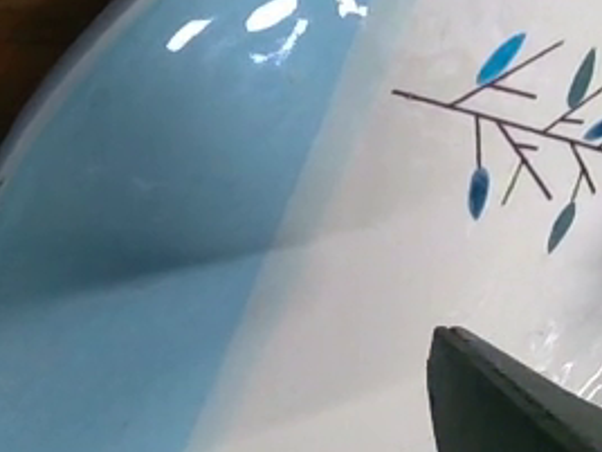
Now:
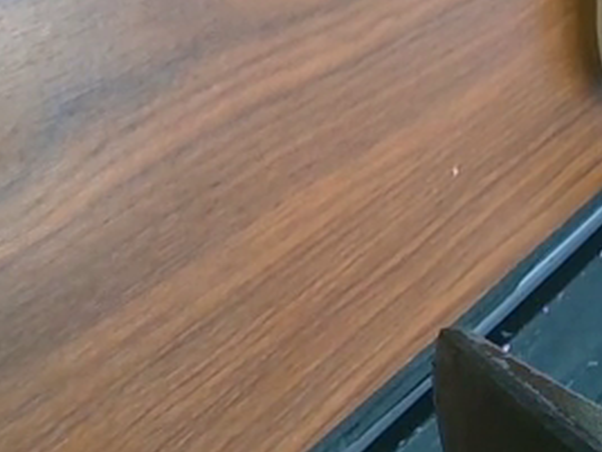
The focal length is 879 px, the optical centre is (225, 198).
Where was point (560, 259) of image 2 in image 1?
out of view
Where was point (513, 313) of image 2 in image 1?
out of view
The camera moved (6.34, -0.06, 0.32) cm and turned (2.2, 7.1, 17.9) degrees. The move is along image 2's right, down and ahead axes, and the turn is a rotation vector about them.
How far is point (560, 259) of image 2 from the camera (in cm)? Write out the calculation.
Match in image 1: out of view, so can't triangulate
Depth by eye: about 42.2 cm
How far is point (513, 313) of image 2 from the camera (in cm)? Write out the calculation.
Match in image 1: out of view, so can't triangulate
Depth by eye: about 40.3 cm
